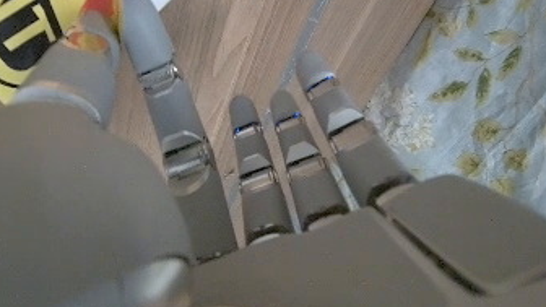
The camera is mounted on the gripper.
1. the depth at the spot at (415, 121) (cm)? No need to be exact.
55cm.
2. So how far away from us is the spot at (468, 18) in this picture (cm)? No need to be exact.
47cm.
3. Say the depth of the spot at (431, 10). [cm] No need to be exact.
51cm.
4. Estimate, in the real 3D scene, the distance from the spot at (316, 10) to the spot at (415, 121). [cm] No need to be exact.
29cm.
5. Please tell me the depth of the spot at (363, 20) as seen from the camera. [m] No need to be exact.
0.40m.
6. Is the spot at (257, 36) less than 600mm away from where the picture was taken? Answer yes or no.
Yes.
